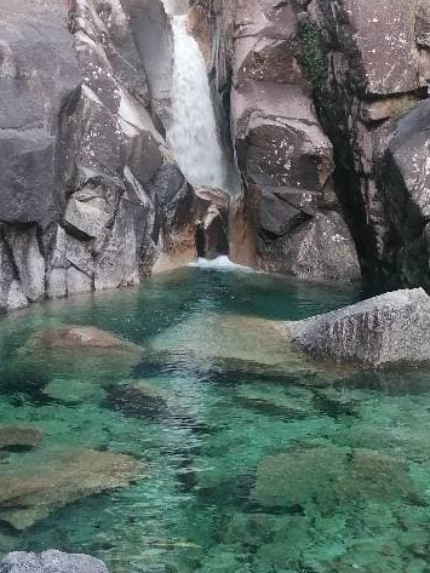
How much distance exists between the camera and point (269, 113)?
19.3 metres

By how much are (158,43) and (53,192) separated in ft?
19.8

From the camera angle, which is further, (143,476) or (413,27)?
(413,27)

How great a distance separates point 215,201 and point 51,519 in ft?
40.7

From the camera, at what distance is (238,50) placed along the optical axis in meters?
19.8

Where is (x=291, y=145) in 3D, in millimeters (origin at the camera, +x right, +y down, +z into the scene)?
(1411, -2605, 19016)

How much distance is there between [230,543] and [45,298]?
9.19 metres

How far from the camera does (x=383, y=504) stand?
8769mm

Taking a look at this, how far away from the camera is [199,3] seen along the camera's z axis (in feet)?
71.2

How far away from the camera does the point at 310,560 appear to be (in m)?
7.68

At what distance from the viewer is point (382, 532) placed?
822 centimetres

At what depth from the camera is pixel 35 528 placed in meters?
7.96

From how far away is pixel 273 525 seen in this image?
8.27 m

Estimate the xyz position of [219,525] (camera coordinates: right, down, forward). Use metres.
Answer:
(0.03, 1.82, 8.24)

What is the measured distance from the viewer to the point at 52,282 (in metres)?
16.7

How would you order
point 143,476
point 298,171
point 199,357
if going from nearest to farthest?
1. point 143,476
2. point 199,357
3. point 298,171

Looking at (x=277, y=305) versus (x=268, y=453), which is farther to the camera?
(x=277, y=305)

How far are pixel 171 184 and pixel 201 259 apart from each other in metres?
1.68

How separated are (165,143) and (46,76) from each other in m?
4.44

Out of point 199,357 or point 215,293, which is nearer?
point 199,357

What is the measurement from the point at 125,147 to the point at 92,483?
32.6ft

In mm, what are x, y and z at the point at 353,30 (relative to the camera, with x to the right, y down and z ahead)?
(2407, -4444, 17724)

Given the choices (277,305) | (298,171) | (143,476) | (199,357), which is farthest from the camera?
(298,171)
